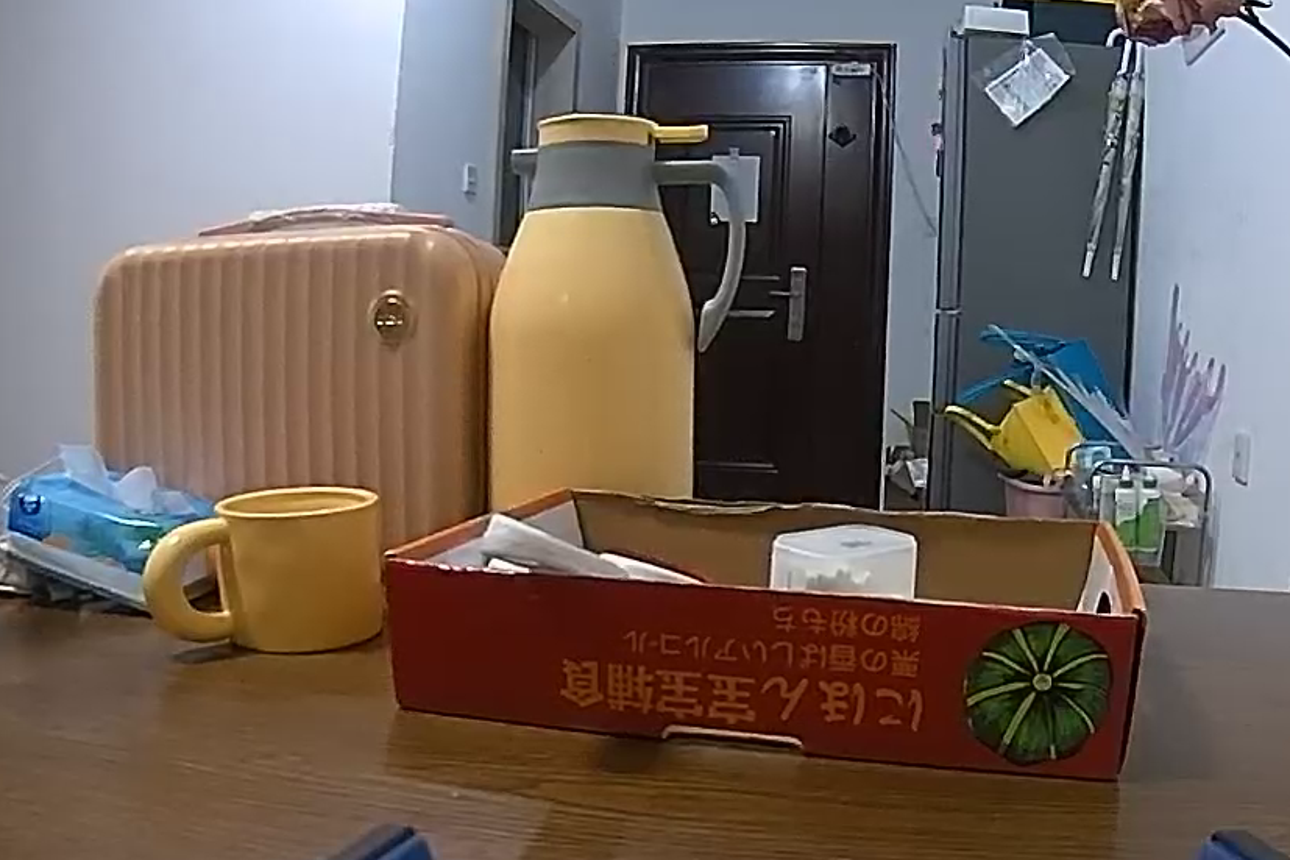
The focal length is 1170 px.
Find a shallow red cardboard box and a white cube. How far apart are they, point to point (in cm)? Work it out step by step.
Shallow red cardboard box: at (763, 685), depth ≈ 47.5 cm
White cube: at (839, 559), depth ≈ 48.7 cm
Offset in the image plane ≈ 6.1 cm
Depth offset = 48.7 - 47.5 = 1.2 cm
Straight-line distance = √(offset in the image plane² + depth offset²) = √(6.1² + 1.2²) = 6.2 cm
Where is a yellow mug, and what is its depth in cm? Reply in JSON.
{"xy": [279, 568], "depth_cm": 57.4}
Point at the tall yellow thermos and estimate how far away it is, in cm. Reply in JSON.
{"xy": [596, 325], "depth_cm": 71.5}
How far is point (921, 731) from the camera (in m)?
0.468
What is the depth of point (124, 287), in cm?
71.2
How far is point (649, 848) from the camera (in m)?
0.391
